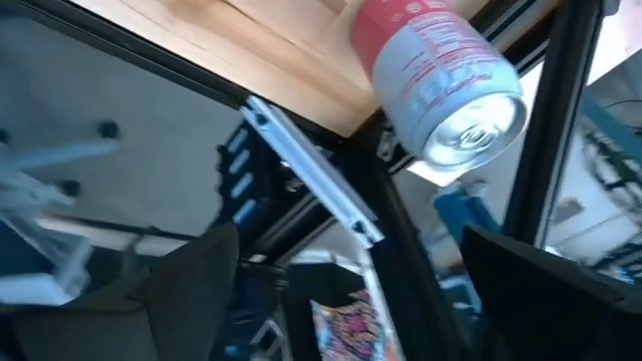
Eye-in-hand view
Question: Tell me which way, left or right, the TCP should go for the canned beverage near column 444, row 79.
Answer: I'm going with right.

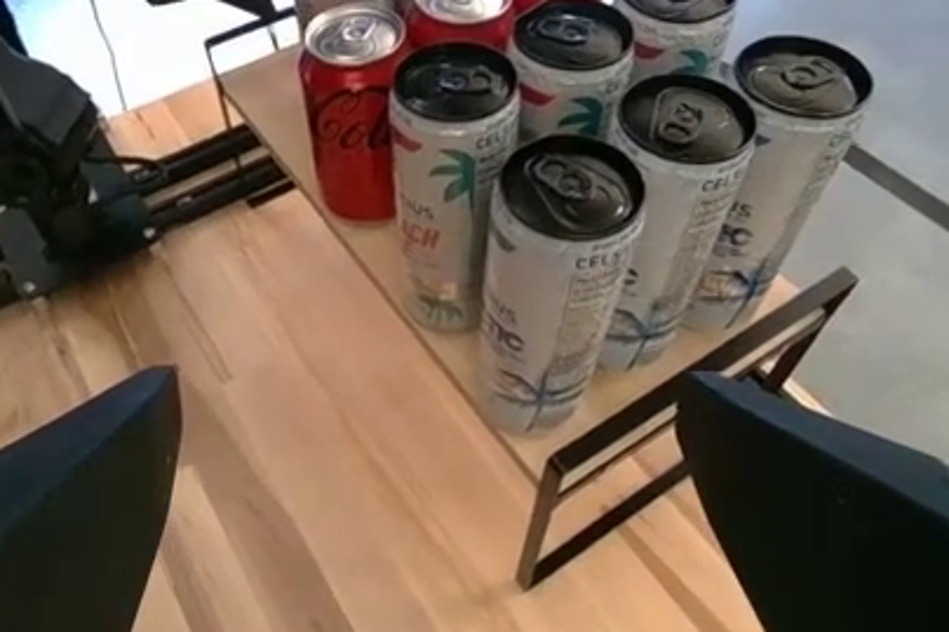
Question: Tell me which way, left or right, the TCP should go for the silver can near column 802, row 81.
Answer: I'm going with right.

